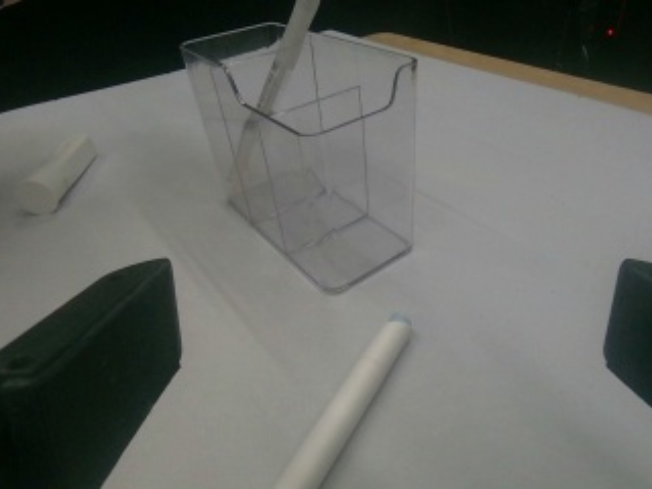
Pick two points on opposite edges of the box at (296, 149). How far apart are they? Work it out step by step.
Actual size ~ 11.8 cm
Edge pixels: (294, 263), (299, 47)
Size in the image = sqrt((299 - 294)**2 + (263 - 47)**2) = 216 px
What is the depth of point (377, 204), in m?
0.21
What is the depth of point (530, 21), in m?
1.47
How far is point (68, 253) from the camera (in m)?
0.27
